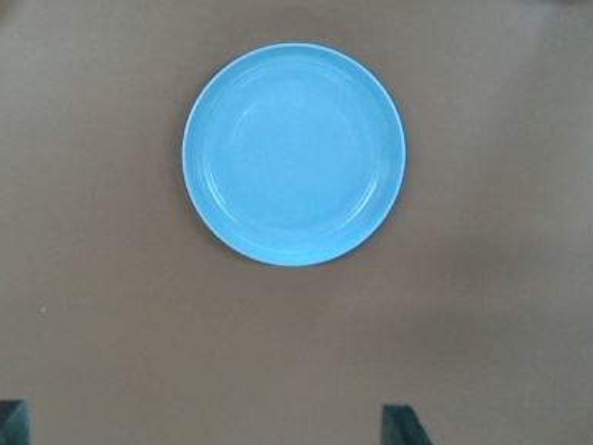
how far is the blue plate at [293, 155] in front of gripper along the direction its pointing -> around 0.396 metres
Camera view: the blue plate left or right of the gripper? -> right
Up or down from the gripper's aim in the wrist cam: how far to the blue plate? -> 0.056 metres up
